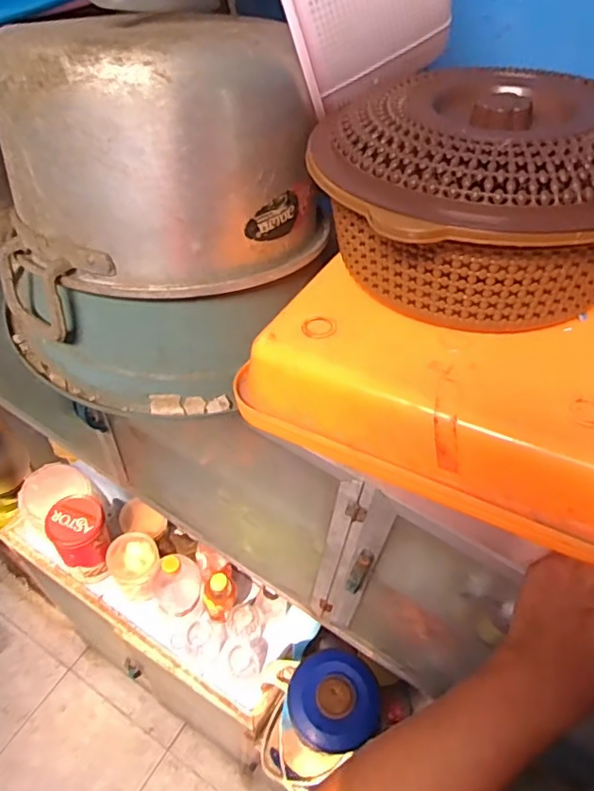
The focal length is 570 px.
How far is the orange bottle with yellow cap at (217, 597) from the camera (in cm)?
105.0
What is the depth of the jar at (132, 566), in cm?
108.6
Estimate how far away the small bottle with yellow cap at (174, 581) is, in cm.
103.0
